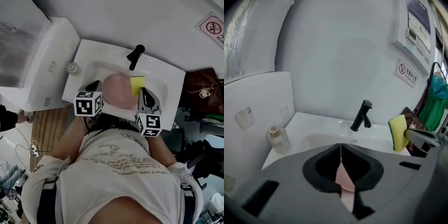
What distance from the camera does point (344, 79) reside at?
12.57 inches

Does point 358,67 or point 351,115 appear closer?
point 358,67

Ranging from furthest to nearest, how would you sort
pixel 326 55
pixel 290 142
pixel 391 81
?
1. pixel 391 81
2. pixel 326 55
3. pixel 290 142

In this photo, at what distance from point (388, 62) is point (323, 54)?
13.98 inches

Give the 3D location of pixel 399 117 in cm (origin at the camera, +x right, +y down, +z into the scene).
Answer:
(16.7, 1.5, 13.3)

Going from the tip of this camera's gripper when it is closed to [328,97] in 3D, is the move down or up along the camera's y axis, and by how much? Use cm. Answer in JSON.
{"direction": "up", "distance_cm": 13.6}

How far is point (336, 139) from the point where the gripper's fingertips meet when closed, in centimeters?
23.6

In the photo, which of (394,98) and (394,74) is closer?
(394,74)

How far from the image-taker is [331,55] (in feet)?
0.858

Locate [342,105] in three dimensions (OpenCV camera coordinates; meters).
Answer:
(0.038, -0.041, 0.393)

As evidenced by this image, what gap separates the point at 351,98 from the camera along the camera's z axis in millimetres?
371

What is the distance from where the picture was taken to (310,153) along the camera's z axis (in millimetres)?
69

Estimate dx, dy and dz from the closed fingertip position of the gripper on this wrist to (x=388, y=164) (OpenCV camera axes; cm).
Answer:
(3.2, -0.5, -7.0)

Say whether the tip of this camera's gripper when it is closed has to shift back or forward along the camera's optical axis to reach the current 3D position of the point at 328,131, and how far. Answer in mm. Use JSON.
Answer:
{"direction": "forward", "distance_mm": 213}

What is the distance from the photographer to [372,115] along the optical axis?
0.425m

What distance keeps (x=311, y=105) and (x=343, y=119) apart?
0.226 metres

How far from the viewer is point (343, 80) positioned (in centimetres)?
32.3

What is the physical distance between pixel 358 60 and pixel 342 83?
0.147 meters

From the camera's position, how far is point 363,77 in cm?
31.1

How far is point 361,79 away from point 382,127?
0.383 m

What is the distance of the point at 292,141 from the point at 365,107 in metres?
0.346

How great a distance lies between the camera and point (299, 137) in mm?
258

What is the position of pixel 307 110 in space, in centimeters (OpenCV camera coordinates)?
(-18.1, -1.0, 40.1)

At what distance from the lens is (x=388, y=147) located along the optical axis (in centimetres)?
33.3

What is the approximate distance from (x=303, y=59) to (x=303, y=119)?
0.318 metres

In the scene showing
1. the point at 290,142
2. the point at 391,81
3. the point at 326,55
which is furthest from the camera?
the point at 391,81

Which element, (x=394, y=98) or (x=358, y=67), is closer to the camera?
(x=358, y=67)
